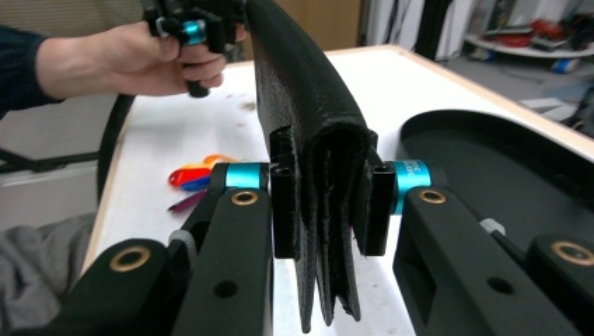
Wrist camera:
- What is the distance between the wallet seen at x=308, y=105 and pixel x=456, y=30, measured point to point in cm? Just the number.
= 240.1
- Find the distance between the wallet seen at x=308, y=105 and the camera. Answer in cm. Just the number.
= 9.1
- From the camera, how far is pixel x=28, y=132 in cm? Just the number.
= 170.0
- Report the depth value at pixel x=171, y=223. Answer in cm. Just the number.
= 26.5
